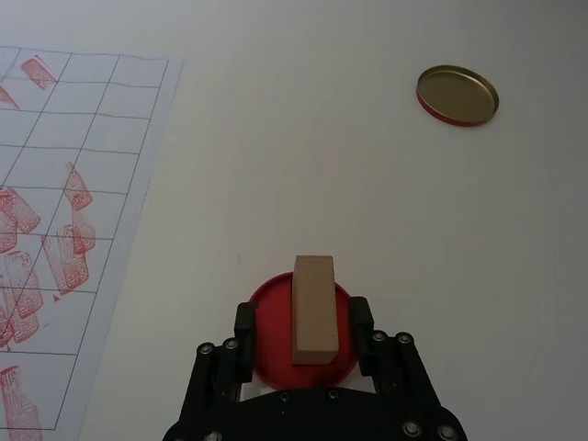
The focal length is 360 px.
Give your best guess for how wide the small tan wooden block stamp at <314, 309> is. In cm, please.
A gripper closing on the small tan wooden block stamp at <314, 309> needs an opening of about 2.0 cm.
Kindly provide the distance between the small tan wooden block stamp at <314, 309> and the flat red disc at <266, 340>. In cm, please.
The distance from the small tan wooden block stamp at <314, 309> to the flat red disc at <266, 340> is 3.4 cm.
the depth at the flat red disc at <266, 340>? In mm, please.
The z-distance from the camera to the flat red disc at <266, 340> is 179 mm.
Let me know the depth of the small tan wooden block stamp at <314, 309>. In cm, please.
The small tan wooden block stamp at <314, 309> has a depth from the camera of 16.4 cm.
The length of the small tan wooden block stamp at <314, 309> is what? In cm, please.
Along its longest axis, the small tan wooden block stamp at <314, 309> measures 5.0 cm.
